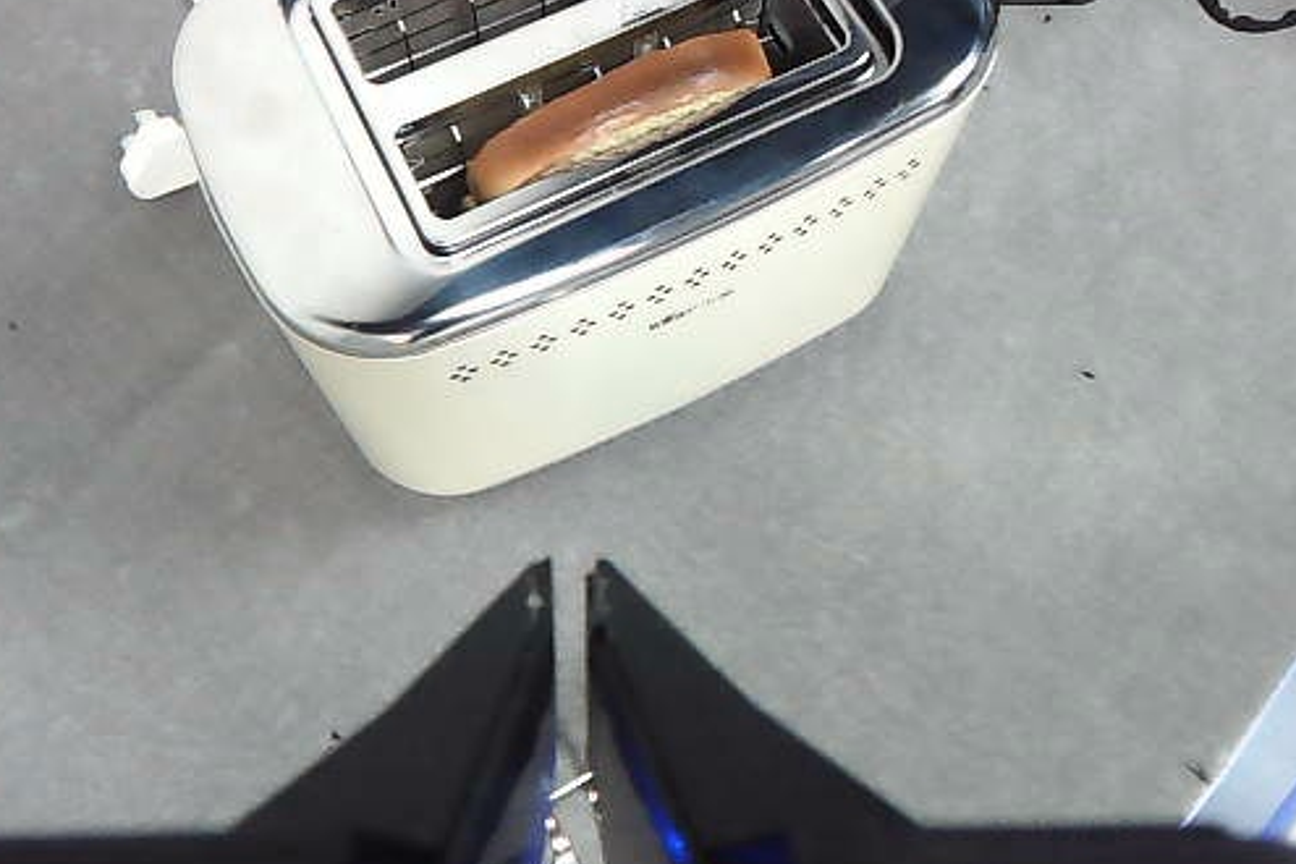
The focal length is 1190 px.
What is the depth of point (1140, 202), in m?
0.54
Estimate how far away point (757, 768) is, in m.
0.09
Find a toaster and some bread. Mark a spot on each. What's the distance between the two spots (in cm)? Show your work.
Toaster: pixel (577, 333), depth ≈ 37.5 cm
Bread: pixel (627, 116), depth ≈ 35.6 cm
Difference in the image plane ≈ 6.6 cm
Depth difference = 37.5 − 35.6 = 1.9 cm
Distance = √(difference in the image plane² + depth difference²) = √(6.6² + 1.9²) = 6.9 cm
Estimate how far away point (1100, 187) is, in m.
0.55
